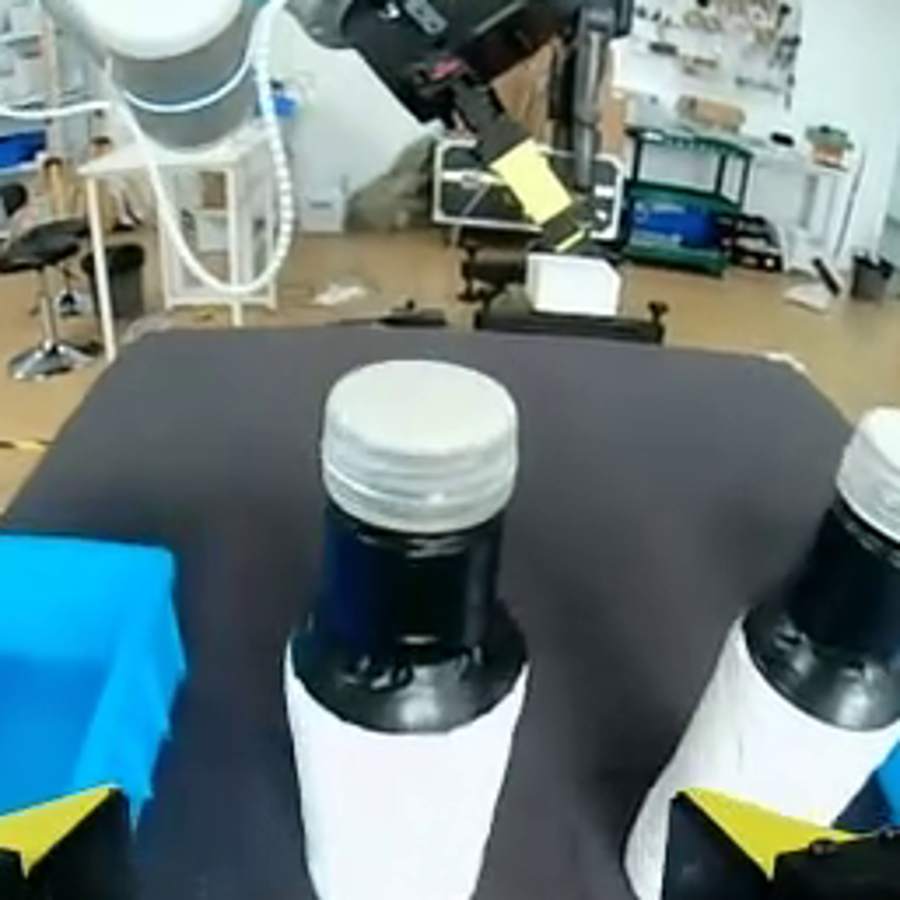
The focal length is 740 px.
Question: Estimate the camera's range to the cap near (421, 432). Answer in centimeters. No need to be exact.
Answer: 14 cm.

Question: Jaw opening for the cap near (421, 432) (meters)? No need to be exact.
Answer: Maybe 0.04 m.

